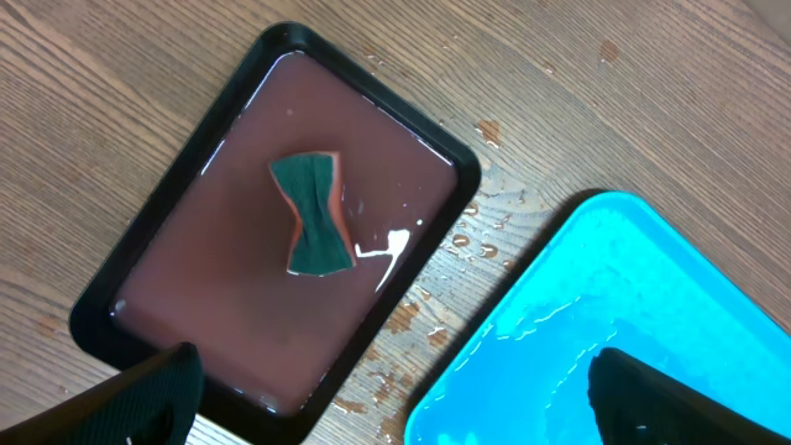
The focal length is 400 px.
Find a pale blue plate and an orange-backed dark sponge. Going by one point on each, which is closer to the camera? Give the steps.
Pale blue plate: pixel (619, 288), depth: about 36.6 cm
Orange-backed dark sponge: pixel (305, 172), depth: about 29.1 cm
Depths: 29.1 < 36.6
Closer to the camera: orange-backed dark sponge
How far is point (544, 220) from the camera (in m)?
0.35
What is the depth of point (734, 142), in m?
0.37
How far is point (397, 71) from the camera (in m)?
0.33
